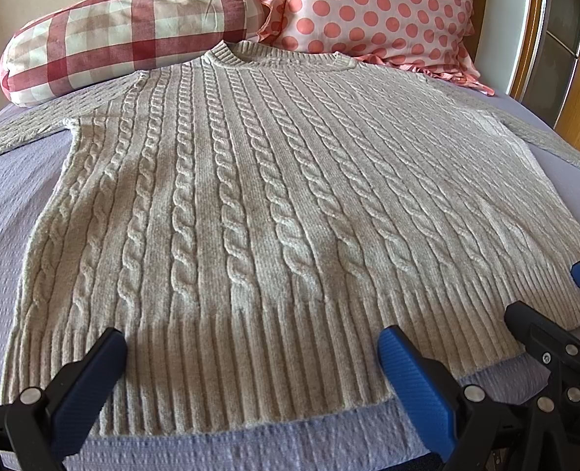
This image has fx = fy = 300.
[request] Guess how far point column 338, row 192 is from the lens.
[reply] approx. 0.177 m
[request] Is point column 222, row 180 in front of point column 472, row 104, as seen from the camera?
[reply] yep
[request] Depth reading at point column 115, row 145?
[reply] approx. 0.197 m
